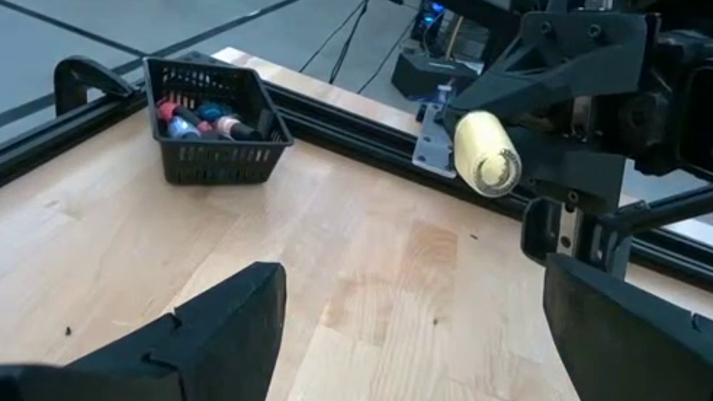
- depth difference (the black frame rail @ (337, 134) farther than the spot at (530, 92)) (mm): 344
- distance camera to the basket @ (217, 140) (mm): 417
- measured depth of the beige bottle @ (487, 154) (mm): 155
- depth margin the spot at (400, 172) over the spot at (53, 144) (mm): 123
- farther from camera (the spot at (326, 41) vs the spot at (98, 160)): spot at (326, 41)
- the spot at (484, 218) depth value (mm): 495
- camera depth of the spot at (625, 57) (mm): 173
